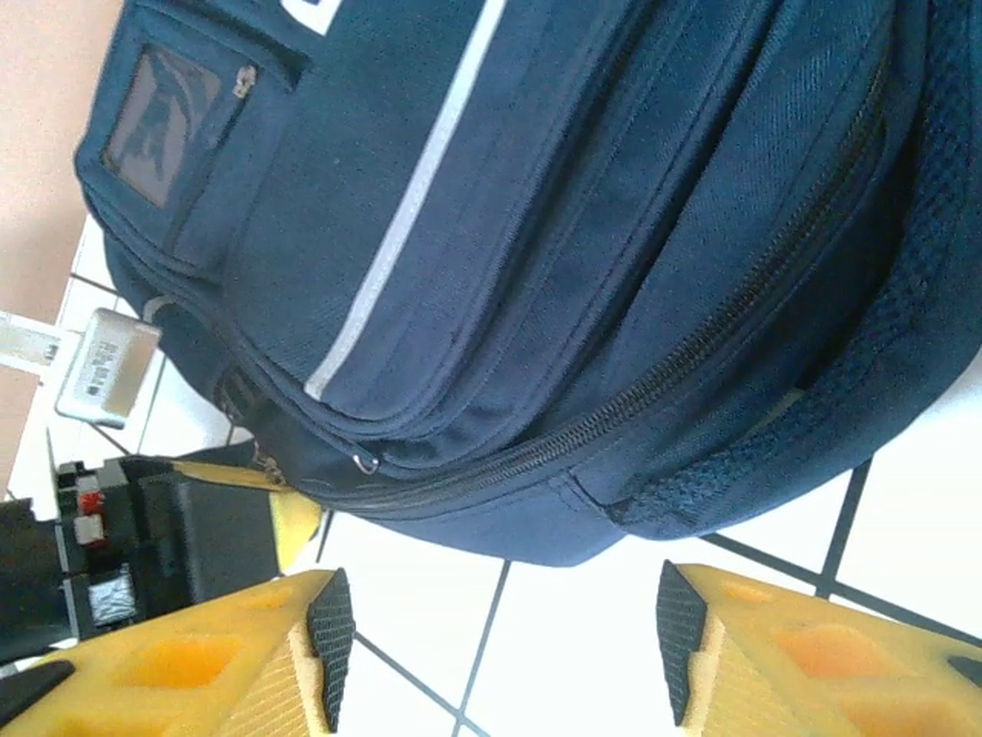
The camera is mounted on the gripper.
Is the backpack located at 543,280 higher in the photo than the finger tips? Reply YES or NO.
YES
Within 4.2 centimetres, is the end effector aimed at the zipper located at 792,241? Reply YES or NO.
NO
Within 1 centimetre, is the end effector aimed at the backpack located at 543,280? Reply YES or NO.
NO
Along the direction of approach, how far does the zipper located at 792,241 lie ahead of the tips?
0.076 metres
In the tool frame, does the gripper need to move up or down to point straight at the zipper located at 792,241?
up
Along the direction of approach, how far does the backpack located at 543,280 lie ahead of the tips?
0.103 metres
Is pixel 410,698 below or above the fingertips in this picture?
below
